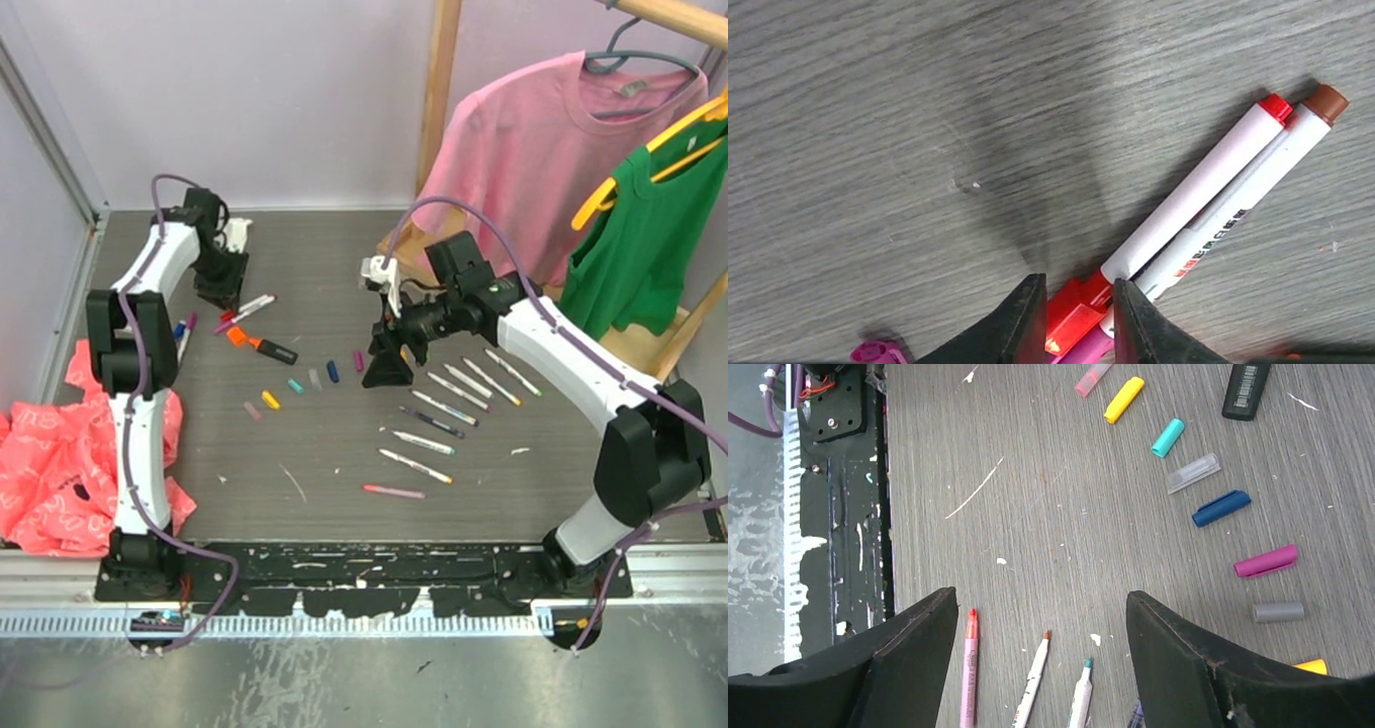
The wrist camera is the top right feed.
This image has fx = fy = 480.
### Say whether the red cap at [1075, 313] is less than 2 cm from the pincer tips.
Yes

